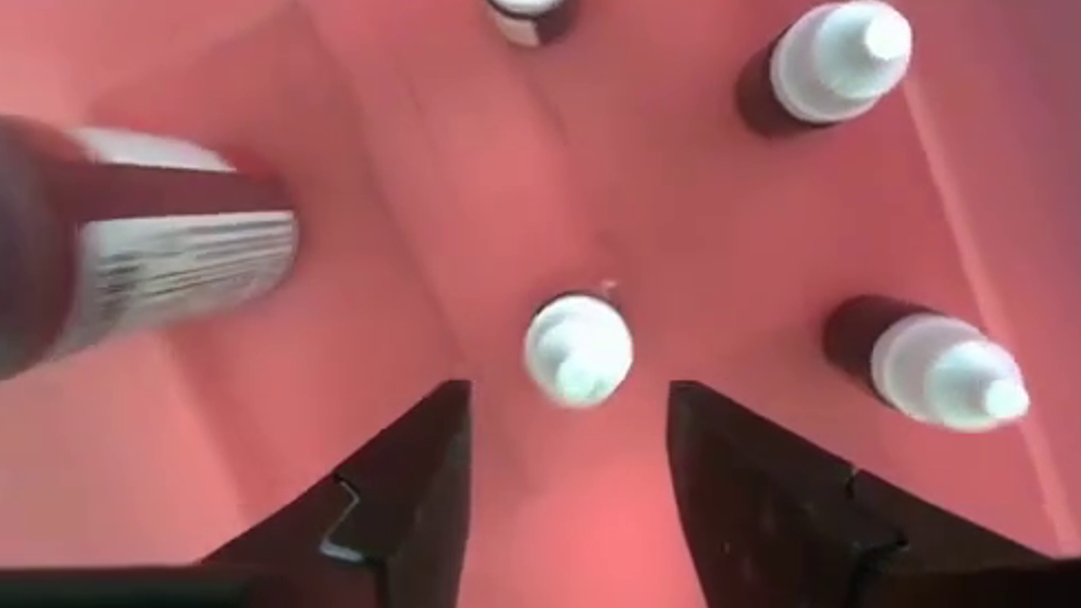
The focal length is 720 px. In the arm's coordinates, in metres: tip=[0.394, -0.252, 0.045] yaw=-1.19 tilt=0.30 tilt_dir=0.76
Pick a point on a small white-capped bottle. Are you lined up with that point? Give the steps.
Small white-capped bottle: at (578, 348)
Spot straight below the gripper: (586, 412)
Offset right in the picture: about -0.002 m
Offset up in the picture: about 0.011 m
Picture right, in the arm's axes = (cos(yaw), sin(yaw)) = (cos(-1.19), sin(-1.19)) = (0.372, -0.928)
Picture up, in the arm's axes = (-sin(yaw), cos(yaw)) = (0.928, 0.372)
Move = offset right * picture right + offset up * picture up = -0.002 * (0.372, -0.928) + 0.011 * (0.928, 0.372) = (0.009, 0.006) m
New position = tip + move = (0.394, -0.252) + (0.009, 0.006) = (0.403, -0.246) m
Distance to move = sqrt(0.009^2 + 0.006^2) = 0.011 m
Lined up (within 0.02 m)? 0.011 < 0.02, so yes
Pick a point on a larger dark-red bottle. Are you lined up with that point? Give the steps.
Larger dark-red bottle: at (56, 266)
Spot straight below the gripper: (586, 412)
Offset right in the picture: about -0.062 m
Offset up in the picture: about 0.025 m
Picture right, in the arm's axes = (cos(yaw), sin(yaw)) = (cos(-1.19), sin(-1.19)) = (0.372, -0.928)
Picture up, in the arm's axes = (-sin(yaw), cos(yaw)) = (0.928, 0.372)
Move = offset right * picture right + offset up * picture up = -0.062 * (0.372, -0.928) + 0.025 * (0.928, 0.372) = (0.000, 0.067) m
New position = tip + move = (0.394, -0.252) + (0.000, 0.067) = (0.394, -0.185) m
Distance to move = sqrt(0.000^2 + 0.067^2) = 0.067 m
Lined up (within 0.02 m)? 0.067 >= 0.02, so no
